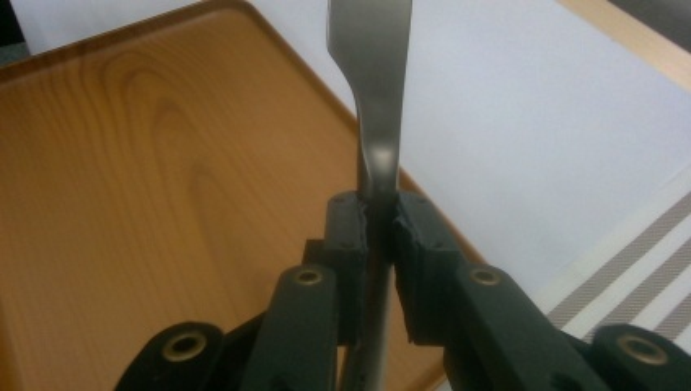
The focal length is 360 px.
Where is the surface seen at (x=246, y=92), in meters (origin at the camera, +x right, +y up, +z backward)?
(-0.084, 0.089, -0.304)

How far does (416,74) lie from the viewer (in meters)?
0.33

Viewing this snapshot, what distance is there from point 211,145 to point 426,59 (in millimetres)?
216

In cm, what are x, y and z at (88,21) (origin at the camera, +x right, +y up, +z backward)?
(-24.6, 16.7, -33.8)

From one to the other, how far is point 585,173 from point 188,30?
377 mm

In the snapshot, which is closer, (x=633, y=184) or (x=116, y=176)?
(x=116, y=176)

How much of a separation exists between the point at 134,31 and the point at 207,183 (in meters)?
0.18

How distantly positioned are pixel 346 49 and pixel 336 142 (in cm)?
20.2

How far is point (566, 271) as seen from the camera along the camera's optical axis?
246mm

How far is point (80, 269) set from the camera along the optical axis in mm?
225

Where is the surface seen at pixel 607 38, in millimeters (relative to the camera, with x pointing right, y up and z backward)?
(279, 167, -374)

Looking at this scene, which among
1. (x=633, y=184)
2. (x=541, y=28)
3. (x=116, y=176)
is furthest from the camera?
(x=541, y=28)

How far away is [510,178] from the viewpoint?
11.05 inches

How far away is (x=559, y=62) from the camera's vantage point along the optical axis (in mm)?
351

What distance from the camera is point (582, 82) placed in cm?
33.9

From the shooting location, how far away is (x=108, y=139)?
27.2 centimetres

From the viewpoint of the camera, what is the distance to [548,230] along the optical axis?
260 millimetres

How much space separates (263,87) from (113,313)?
203 millimetres

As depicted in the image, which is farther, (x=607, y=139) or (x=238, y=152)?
(x=607, y=139)

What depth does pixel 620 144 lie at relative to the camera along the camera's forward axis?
30.4 cm

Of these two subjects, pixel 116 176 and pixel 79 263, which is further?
pixel 116 176

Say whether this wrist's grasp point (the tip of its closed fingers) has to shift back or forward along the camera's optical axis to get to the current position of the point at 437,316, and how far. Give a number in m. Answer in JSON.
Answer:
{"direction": "back", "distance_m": 0.039}

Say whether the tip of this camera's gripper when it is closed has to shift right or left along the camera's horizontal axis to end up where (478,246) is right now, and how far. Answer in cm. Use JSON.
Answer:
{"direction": "right", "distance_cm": 8.6}

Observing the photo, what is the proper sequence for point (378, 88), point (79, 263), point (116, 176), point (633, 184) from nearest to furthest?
point (378, 88)
point (79, 263)
point (116, 176)
point (633, 184)

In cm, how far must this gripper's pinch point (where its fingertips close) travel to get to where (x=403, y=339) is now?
13.3

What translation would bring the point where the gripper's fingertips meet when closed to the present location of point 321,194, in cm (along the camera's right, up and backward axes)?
(-2.6, 0.7, -14.8)

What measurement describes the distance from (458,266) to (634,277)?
0.832 feet
